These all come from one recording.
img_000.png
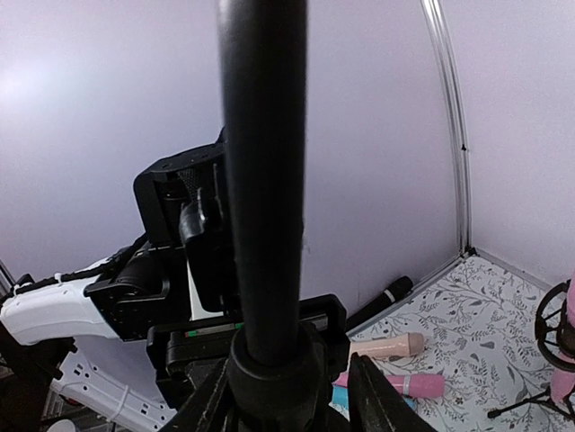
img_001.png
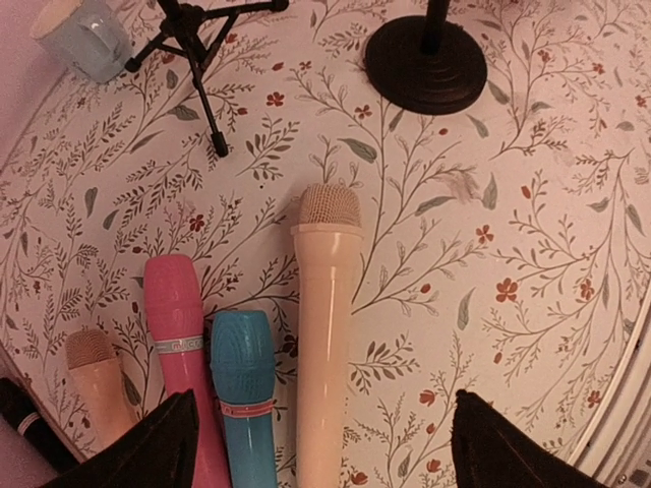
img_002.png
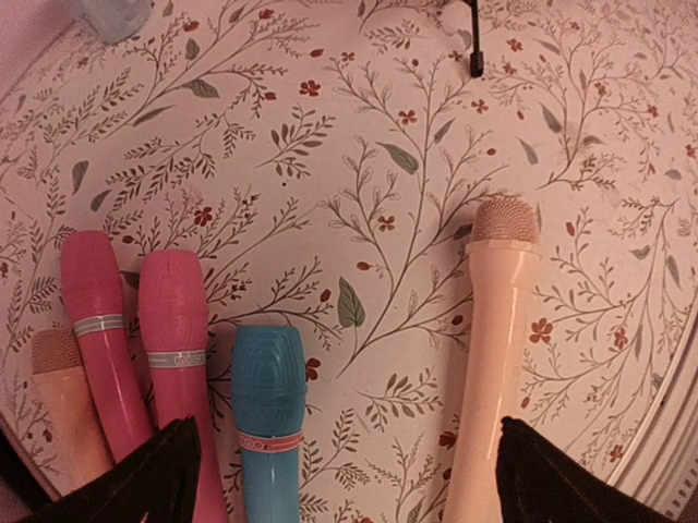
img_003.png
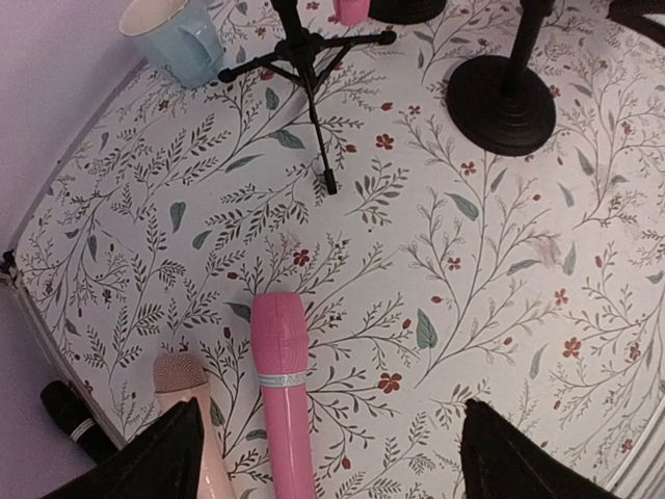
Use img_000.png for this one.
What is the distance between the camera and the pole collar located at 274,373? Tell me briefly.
It's about 6.3 cm away.
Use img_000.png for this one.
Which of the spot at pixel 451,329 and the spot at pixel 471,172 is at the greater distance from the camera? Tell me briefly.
That would be the spot at pixel 471,172.
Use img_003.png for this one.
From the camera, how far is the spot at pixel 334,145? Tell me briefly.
Looks like 31.6 cm.
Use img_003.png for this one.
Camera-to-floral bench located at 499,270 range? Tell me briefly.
27.2 cm, roughly.
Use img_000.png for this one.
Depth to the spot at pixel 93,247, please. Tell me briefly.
Around 45.0 cm.
